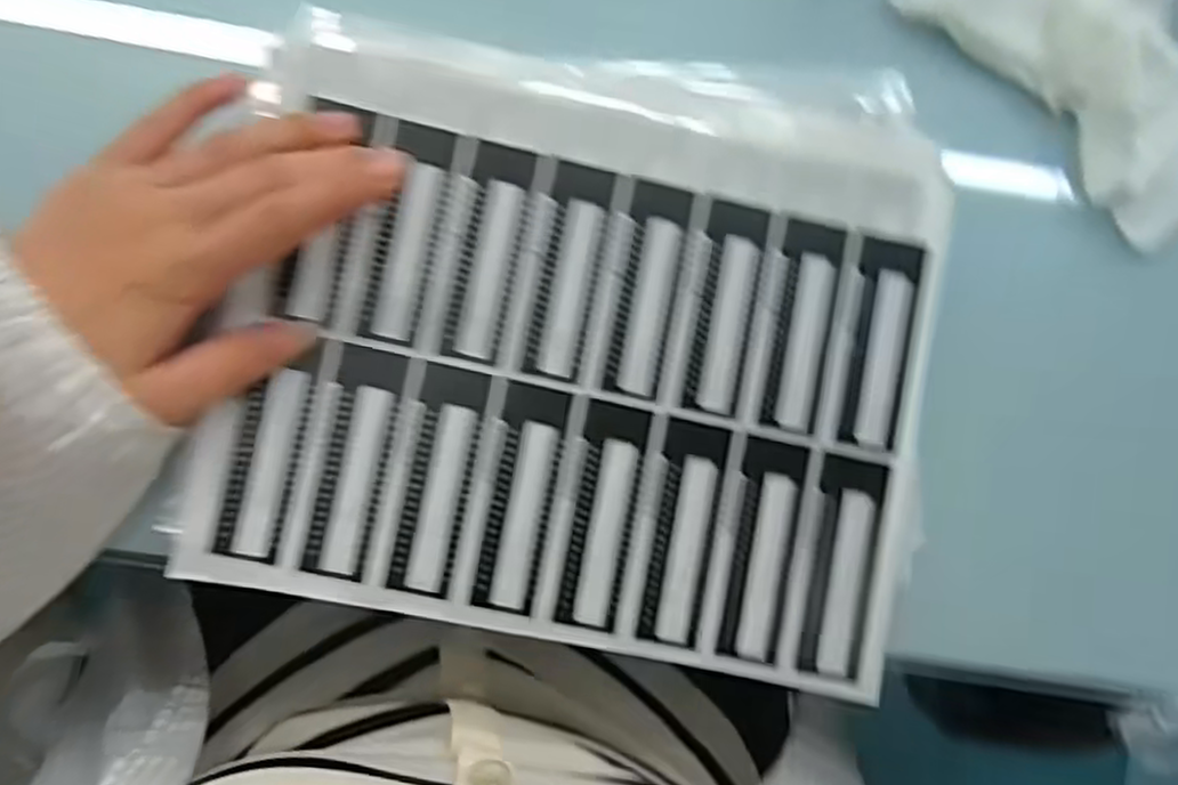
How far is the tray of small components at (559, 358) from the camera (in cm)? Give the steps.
Edge pixels: (222, 309), (916, 438)
True size ~ 27.6 cm
Apparent size = sqrt((916 - 222)**2 + (438 - 309)**2) = 706 px
Focal length ~ 850 px
Depth = focal length * true size / apparent size = 850 * 27.6 / 706 = 33.2 cm
